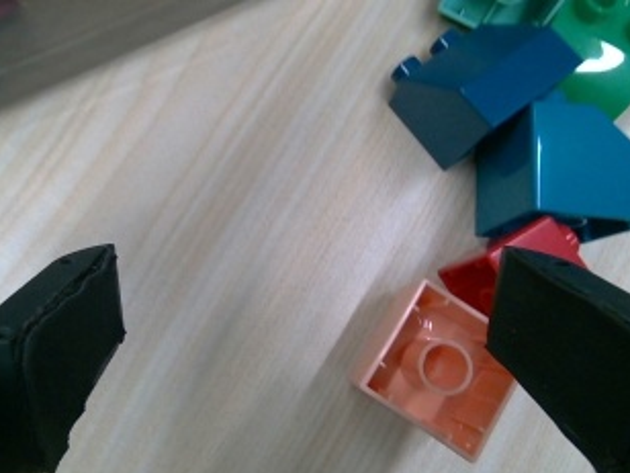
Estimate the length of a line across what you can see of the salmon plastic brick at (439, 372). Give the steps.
True span ≈ 3.1 cm
Edges: (409, 419), (477, 314)
Span in pixels = √((477 - 409)² + (419 - 314)²) = 125 px
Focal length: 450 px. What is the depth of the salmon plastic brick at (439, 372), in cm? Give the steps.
Depth = focal length · true span / span in pixels = 450 · 3.1 / 125 = 11.2 cm
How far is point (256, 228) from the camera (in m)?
0.139
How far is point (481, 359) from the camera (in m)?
0.113
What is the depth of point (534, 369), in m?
0.080
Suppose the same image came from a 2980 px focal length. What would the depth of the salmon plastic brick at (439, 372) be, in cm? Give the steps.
Depth = focal length · true span / span in pixels = 2980 · 3.1 / 125 = 73.9 cm
